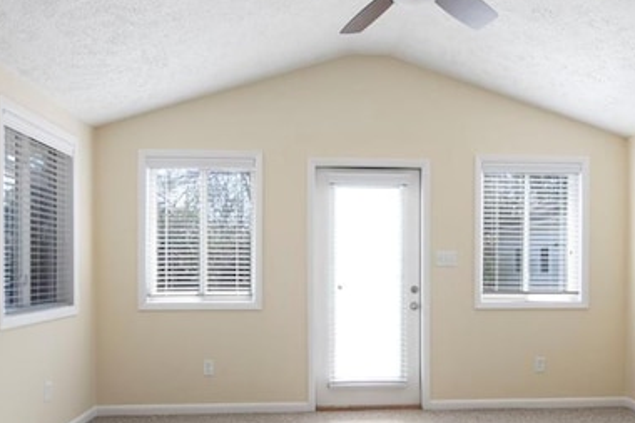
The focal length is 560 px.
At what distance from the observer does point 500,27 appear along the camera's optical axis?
3668 mm

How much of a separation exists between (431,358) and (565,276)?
1.37 meters

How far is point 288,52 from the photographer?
426cm

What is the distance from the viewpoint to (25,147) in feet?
12.0

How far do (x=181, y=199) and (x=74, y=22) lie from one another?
183 centimetres

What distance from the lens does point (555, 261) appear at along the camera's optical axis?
4.73 m

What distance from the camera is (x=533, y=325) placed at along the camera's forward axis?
4.59 metres

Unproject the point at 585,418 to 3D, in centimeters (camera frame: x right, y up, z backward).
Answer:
(211, -163, -423)

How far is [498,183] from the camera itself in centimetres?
473

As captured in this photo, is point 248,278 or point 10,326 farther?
point 248,278

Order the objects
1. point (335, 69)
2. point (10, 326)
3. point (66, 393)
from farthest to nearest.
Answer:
point (335, 69) > point (66, 393) > point (10, 326)

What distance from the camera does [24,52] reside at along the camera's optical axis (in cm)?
324

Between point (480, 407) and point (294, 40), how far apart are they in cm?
325

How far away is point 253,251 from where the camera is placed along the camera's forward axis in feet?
15.1

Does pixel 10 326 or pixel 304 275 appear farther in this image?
pixel 304 275

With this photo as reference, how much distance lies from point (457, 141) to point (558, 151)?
2.92 feet

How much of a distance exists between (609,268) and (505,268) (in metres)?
0.89

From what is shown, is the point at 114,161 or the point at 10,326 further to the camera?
the point at 114,161

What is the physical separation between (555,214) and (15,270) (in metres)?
4.15

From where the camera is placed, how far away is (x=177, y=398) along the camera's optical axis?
4.48m

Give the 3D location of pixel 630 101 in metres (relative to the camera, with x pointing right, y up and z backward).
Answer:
(2.33, 0.81, -4.10)

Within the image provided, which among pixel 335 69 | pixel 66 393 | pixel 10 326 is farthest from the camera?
pixel 335 69

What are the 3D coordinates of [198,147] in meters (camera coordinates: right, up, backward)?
(-0.97, 0.51, -4.62)
